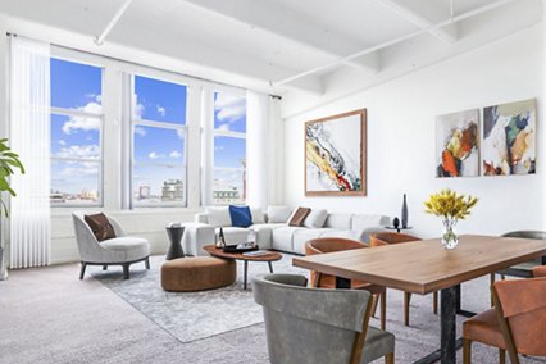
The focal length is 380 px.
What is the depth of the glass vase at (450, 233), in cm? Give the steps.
Edge pixels: (450, 216), (450, 249)
True size ≈ 24.1 cm
Apparent size = 249 - 216 = 33 px
Distance from the camera = focal length · true size / apparent size = 380 · 24.1 / 33 = 277.5 cm
